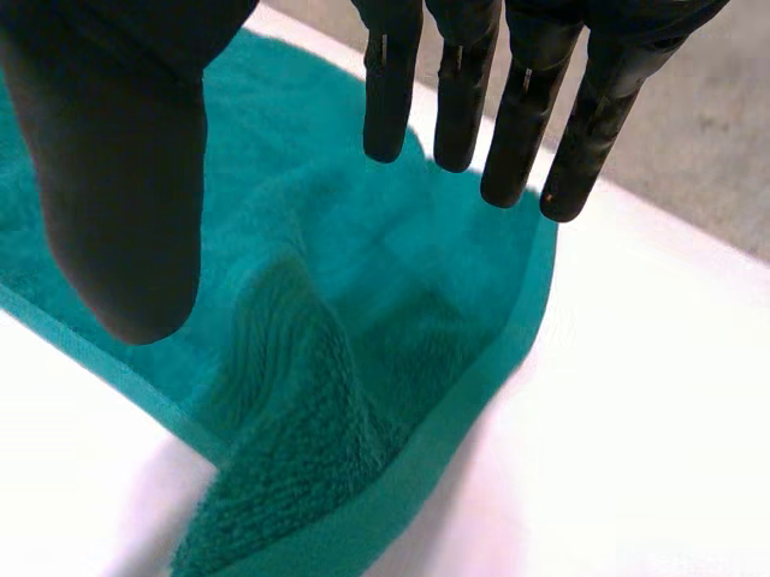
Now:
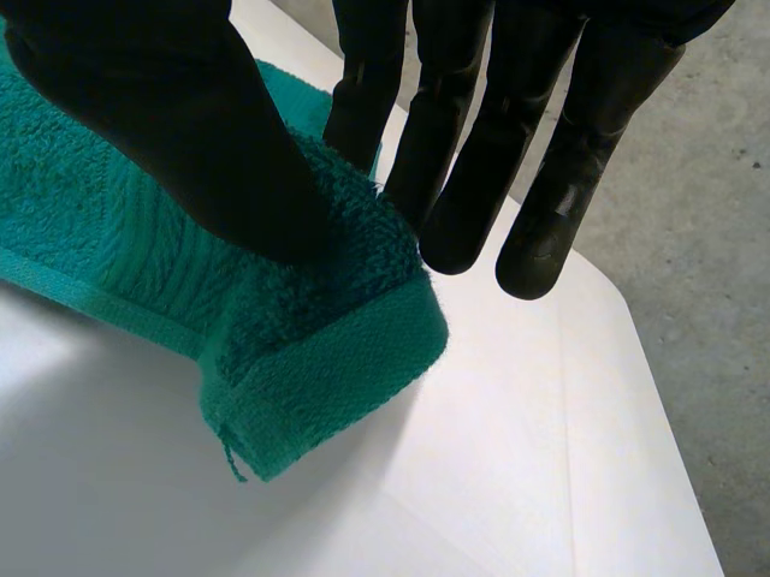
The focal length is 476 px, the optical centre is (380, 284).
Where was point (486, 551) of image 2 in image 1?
out of view
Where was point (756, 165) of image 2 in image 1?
out of view
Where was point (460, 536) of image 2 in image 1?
out of view
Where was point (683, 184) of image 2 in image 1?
out of view
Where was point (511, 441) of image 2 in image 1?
out of view
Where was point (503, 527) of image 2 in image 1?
out of view
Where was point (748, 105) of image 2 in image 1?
out of view
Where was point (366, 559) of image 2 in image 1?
out of view
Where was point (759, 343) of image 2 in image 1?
out of view
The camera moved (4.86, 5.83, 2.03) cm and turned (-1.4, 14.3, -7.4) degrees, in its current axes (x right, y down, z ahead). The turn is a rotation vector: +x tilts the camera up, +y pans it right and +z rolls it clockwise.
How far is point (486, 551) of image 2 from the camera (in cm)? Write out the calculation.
In image 1: out of view, so can't triangulate
Estimated depth ≈ 18.2 cm
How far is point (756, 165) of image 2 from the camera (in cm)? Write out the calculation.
In image 1: out of view, so can't triangulate
Estimated depth ≈ 55.2 cm
